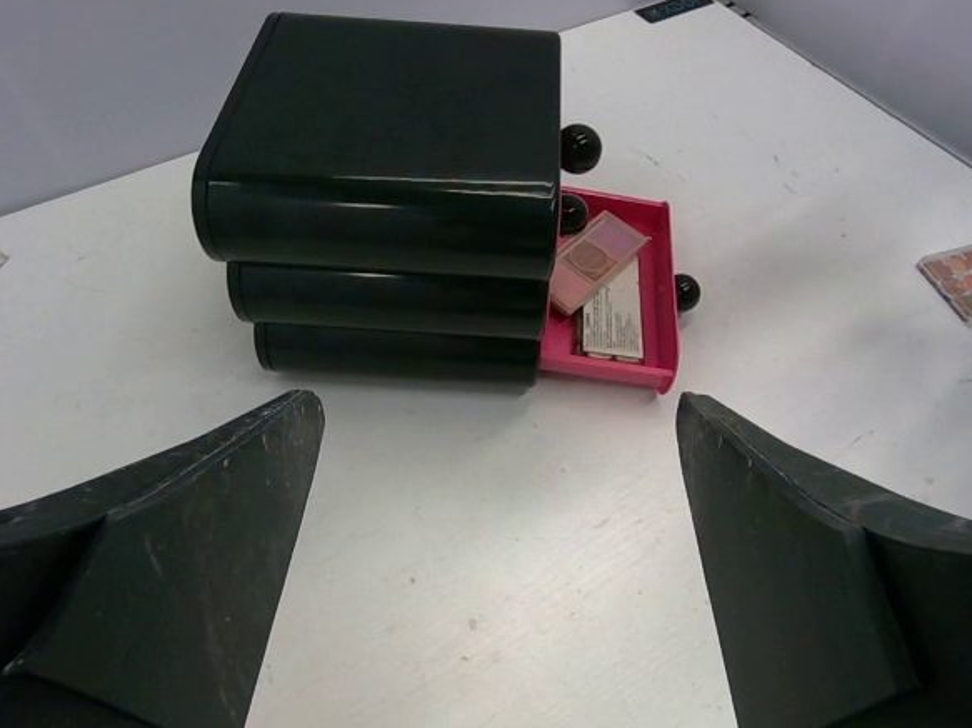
The side offset from the fingertips to the flat labelled case seen at (617, 315) works out to 7.8 centimetres to the right.
Right now, the pink palette seen at (601, 245) is 39.2 centimetres from the gripper tips.
Along the gripper's pointing direction, the flat labelled case seen at (617, 315) lies ahead of the fingertips by 24.4 centimetres.
